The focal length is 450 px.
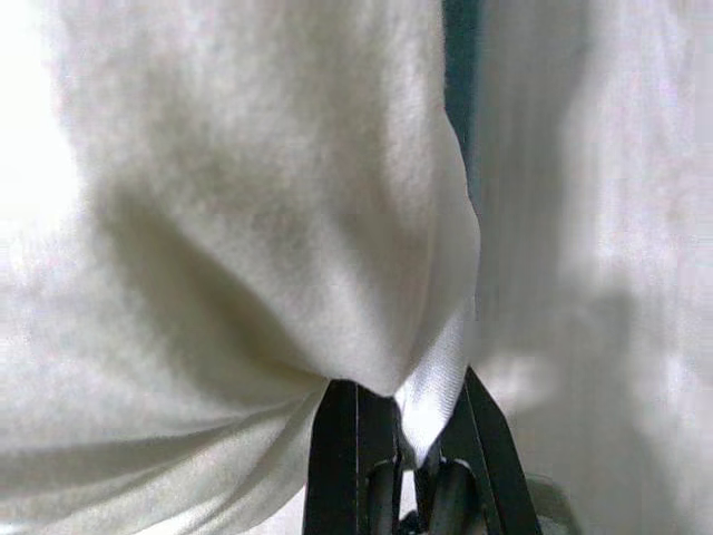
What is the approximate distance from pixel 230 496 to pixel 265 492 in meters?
0.012

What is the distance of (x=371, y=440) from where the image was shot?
0.247 ft

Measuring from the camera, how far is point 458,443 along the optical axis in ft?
0.237

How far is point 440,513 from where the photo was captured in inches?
2.82

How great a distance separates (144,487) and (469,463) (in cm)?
6.0

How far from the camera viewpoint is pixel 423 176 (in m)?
0.061

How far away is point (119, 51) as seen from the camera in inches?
2.26

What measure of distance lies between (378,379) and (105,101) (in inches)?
2.14

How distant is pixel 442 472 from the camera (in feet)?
0.234

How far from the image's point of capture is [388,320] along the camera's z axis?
0.063 metres

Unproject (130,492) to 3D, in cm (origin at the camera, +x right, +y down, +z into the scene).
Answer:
(-4.1, 4.3, 8.8)

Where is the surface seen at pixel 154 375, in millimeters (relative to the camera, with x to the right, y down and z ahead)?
(-26, 14, 61)

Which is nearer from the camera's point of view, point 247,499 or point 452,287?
point 452,287

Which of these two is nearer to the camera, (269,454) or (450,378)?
(450,378)

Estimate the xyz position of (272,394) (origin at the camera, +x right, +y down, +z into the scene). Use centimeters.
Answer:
(-1.3, 2.2, 7.8)

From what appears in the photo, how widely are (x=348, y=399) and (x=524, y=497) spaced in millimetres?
31

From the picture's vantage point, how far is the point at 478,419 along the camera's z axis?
0.074 meters

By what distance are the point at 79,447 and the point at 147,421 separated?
0.012 meters

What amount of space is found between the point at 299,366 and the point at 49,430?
3.6 centimetres

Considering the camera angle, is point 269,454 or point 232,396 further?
point 269,454

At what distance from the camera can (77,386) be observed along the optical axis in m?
0.062
